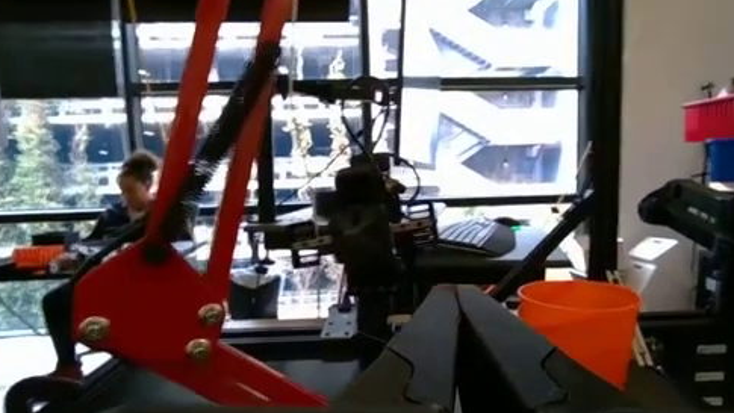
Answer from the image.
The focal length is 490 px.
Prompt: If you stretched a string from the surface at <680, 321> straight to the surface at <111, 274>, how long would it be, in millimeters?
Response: 844 mm.

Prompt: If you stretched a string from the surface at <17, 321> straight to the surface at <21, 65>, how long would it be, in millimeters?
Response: 1618 mm.

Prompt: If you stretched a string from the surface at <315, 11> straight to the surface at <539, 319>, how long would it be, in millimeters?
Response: 3202 mm.

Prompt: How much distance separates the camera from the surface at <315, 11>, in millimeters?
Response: 3356 mm.

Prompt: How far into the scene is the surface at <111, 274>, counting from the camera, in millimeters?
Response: 181 mm.

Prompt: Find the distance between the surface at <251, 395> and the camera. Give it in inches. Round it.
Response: 8 in.

